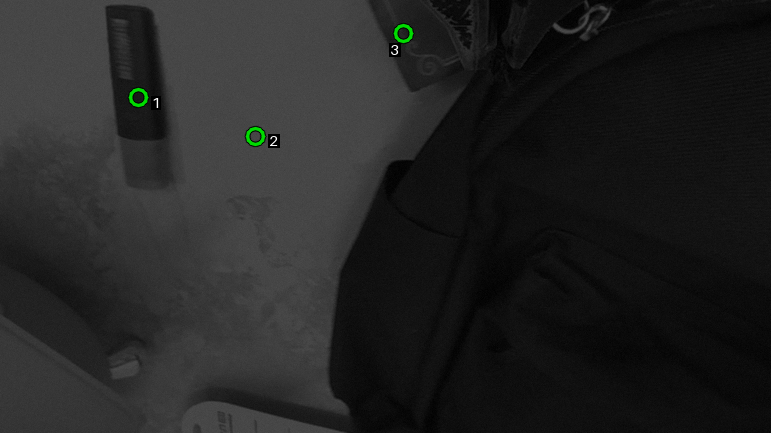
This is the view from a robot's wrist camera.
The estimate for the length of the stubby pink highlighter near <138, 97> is 0.106 m.
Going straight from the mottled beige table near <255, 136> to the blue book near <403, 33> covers 0.125 m.
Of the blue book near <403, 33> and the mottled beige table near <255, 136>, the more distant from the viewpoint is the mottled beige table.
